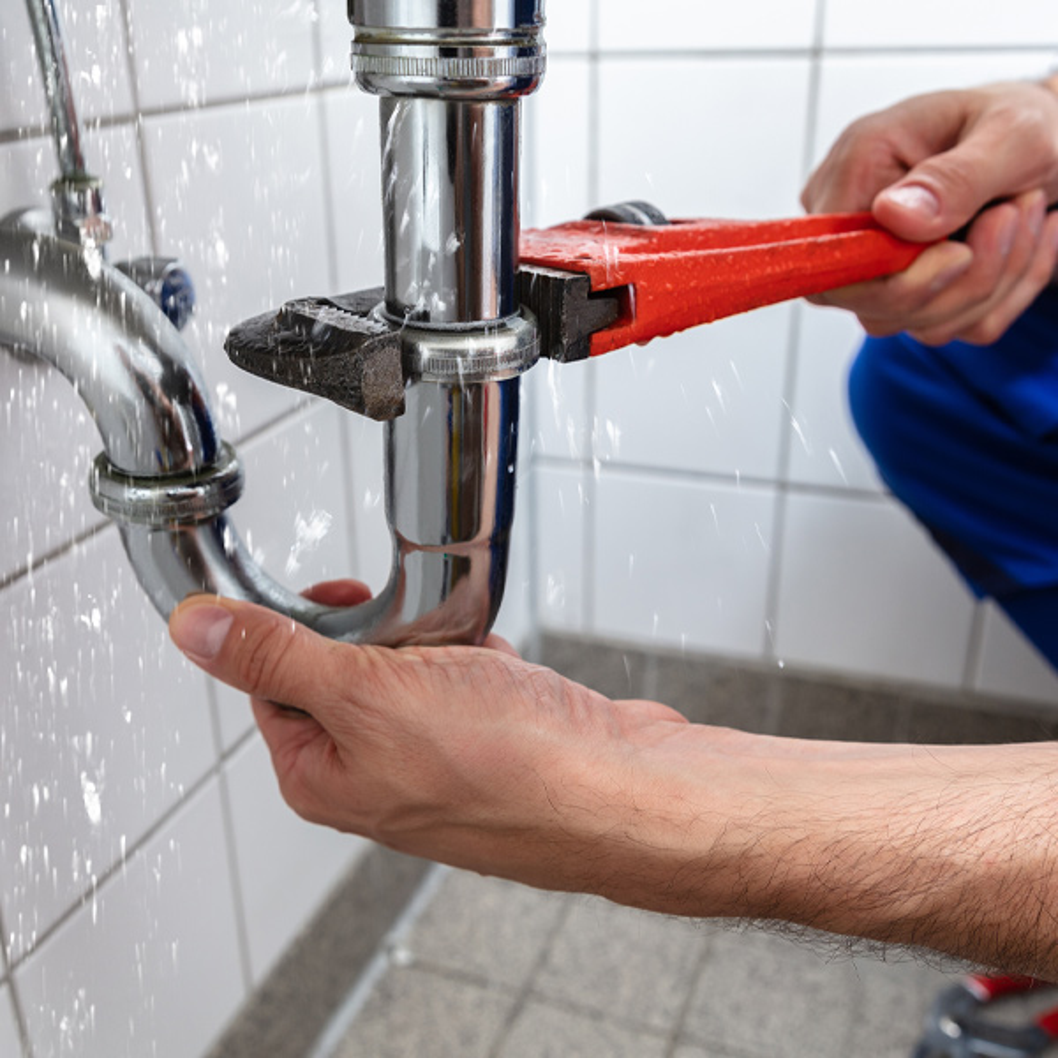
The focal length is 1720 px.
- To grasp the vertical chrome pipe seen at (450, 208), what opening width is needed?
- approx. 3.5 cm
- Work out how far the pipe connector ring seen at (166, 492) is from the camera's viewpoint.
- approx. 46.9 cm
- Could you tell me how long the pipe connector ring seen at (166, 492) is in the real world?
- approx. 4.1 cm
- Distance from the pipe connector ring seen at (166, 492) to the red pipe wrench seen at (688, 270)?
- approx. 15.9 cm
